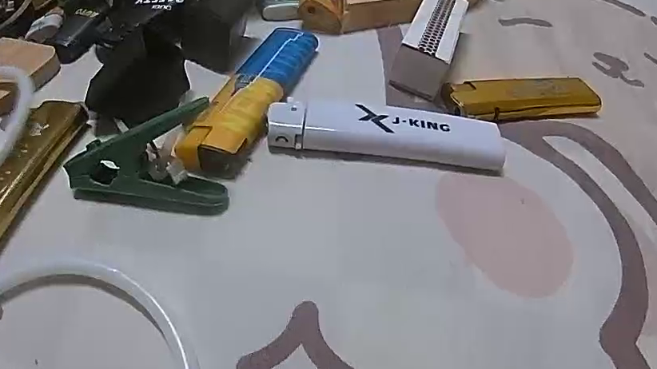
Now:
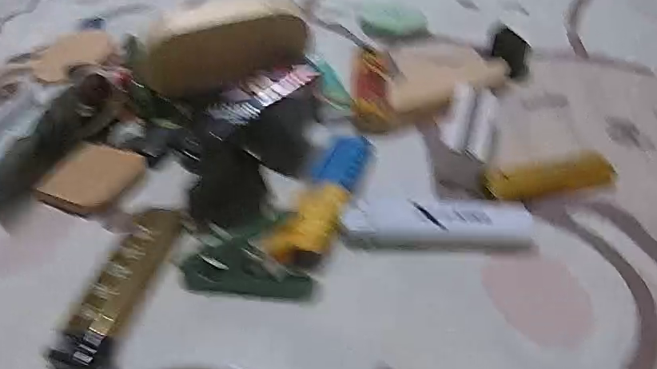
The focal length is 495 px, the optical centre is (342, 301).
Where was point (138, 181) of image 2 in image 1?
[46, 76]
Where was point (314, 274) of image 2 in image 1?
[227, 180]
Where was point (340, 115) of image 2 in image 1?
[287, 10]
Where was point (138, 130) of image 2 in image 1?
[55, 20]
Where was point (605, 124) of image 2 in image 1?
[591, 53]
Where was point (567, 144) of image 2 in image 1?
[547, 66]
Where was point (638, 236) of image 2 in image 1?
[624, 175]
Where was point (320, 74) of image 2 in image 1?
out of view
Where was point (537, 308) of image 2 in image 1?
[502, 242]
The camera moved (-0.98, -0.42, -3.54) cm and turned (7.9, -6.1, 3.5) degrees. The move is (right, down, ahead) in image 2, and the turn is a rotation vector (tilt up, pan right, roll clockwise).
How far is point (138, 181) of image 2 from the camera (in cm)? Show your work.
In image 1: (46, 76)
Lens distortion: too large to triangulate
Estimated depth ≈ 22.0 cm
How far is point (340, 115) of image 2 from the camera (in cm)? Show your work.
In image 1: (287, 10)
Lens distortion: too large to triangulate
Estimated depth ≈ 24.5 cm
